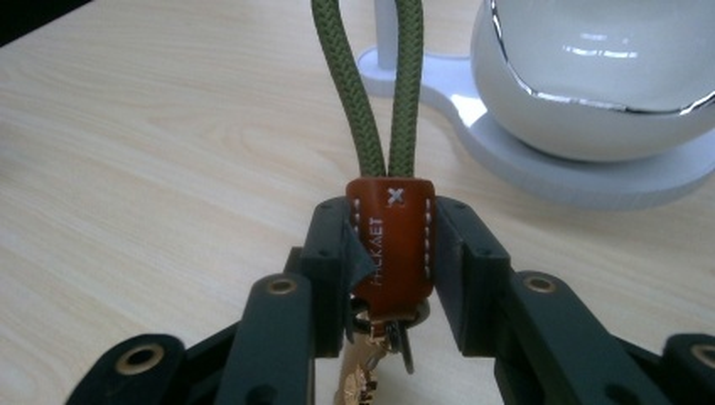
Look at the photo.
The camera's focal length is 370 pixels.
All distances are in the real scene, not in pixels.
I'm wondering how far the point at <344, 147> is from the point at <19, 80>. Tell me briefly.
Straight line: 35.8 cm.
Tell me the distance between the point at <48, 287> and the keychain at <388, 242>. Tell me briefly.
About 23.1 cm apart.
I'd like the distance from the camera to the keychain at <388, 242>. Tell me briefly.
8.1 cm or so.
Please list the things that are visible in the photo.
In view are a dark gripper, a keychain with a green cord and a brown leather piece, a glossy white rounded vessel with a silver rim, a pale stand, and a light wood-grain surface.
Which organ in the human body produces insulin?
The pancreas
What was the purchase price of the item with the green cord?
The photo does not show what the item cost, so I cannot tell.
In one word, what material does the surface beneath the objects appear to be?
Wood
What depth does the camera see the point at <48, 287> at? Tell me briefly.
I'd say 21.1 cm.
